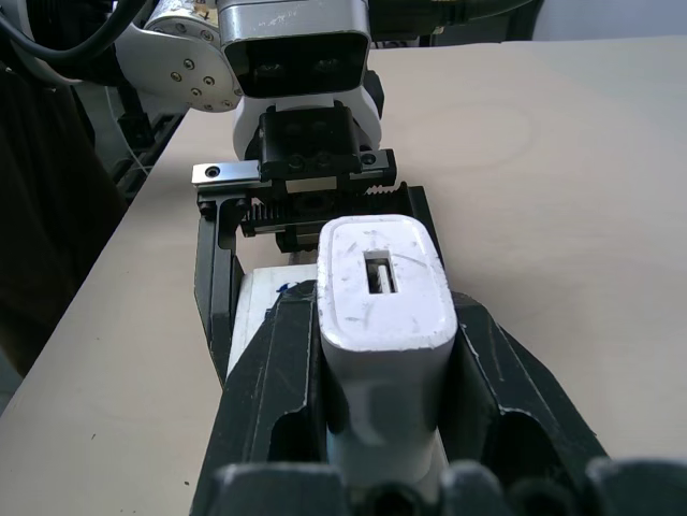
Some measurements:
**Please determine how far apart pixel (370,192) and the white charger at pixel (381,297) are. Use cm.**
9.9 cm

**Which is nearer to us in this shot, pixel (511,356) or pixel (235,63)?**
pixel (511,356)

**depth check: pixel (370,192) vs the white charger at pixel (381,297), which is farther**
pixel (370,192)

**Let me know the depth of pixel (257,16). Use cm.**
11.5 cm

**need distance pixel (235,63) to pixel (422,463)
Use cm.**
11.8 cm

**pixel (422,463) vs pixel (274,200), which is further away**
pixel (274,200)

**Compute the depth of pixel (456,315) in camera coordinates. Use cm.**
7.7 cm

